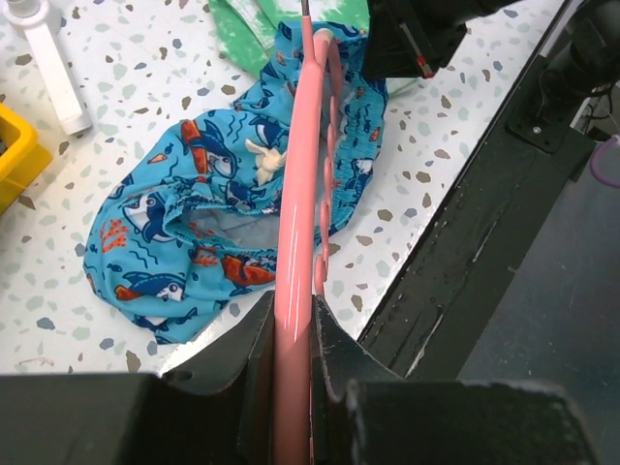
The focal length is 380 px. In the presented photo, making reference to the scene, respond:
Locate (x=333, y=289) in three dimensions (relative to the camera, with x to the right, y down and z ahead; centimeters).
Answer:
(2.1, 6.3, 44.3)

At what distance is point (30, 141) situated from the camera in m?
0.405

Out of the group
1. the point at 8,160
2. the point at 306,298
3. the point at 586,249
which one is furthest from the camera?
the point at 586,249

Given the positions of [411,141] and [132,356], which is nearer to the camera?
[132,356]

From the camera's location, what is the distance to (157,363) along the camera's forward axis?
419mm

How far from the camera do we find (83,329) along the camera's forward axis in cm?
42.3

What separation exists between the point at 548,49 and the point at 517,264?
1.015 ft

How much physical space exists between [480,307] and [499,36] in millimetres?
377

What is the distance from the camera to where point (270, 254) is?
42.0cm

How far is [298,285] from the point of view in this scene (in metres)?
0.116

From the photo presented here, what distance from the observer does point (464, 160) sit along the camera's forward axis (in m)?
0.481

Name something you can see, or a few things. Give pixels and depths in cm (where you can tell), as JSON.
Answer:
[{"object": "hanger", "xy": [295, 233]}, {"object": "shorts", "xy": [175, 228], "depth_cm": 40.0}]

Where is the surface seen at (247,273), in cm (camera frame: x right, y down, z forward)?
(-7.5, 4.2, 41.3)

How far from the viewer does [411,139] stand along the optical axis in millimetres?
484

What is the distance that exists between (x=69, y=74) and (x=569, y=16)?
68.5 centimetres

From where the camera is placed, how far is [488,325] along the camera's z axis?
43.6 cm

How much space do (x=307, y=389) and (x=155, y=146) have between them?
1.341 ft

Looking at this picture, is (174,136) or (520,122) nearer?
(174,136)
